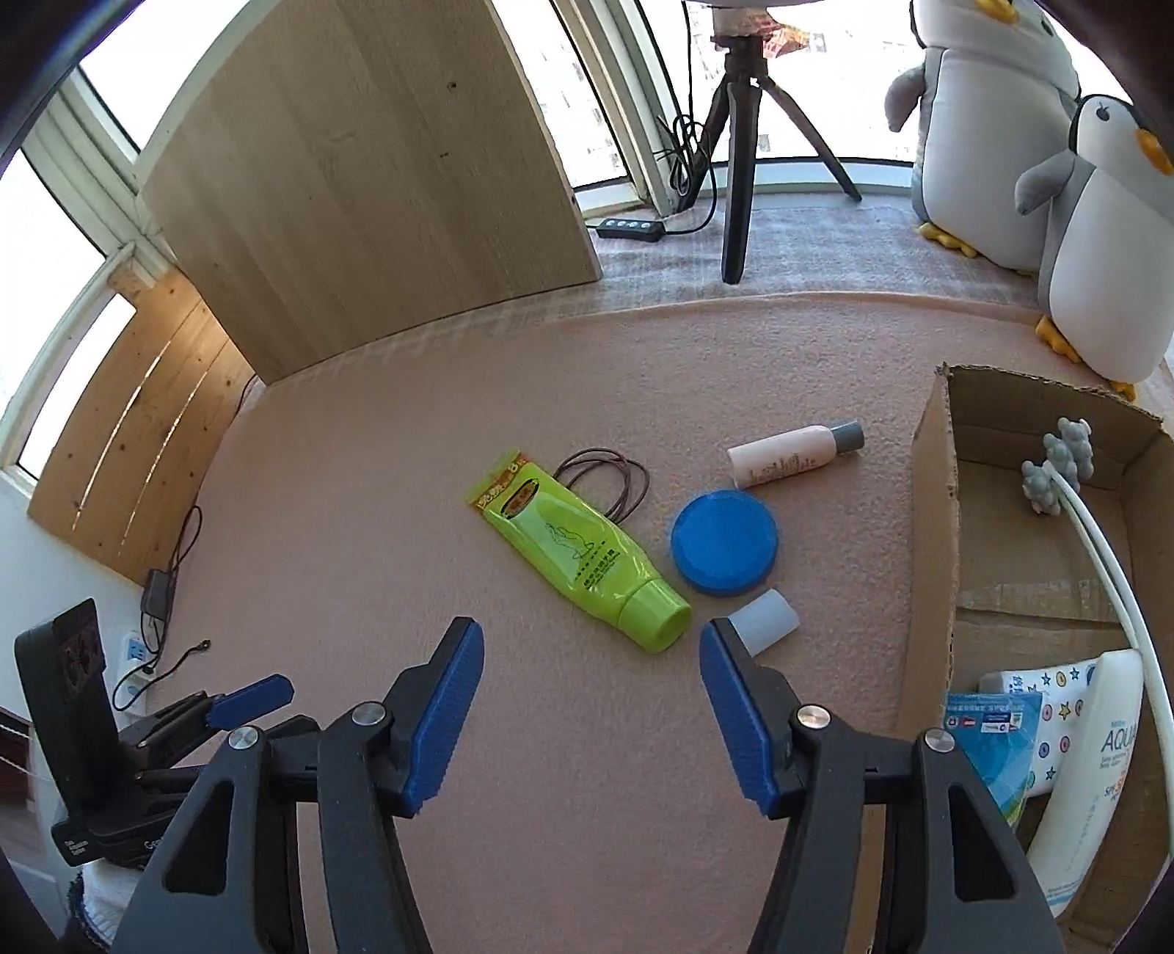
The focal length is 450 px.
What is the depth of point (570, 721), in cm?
19.7
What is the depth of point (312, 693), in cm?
25.9
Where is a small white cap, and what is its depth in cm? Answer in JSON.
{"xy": [768, 617], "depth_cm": 17.6}
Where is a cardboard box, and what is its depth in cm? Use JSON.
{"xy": [976, 564], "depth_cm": 15.1}
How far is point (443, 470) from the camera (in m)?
0.303
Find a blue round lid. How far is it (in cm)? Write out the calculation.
Location: (723, 538)
Endpoints: (674, 560), (775, 526)
Size in the image = √((775 - 674)² + (560 - 526)²) = 107 px
True size ≈ 4.9 cm
Depth = focal length · true size / size in the image = 450 · 4.9 / 107 = 20.6 cm
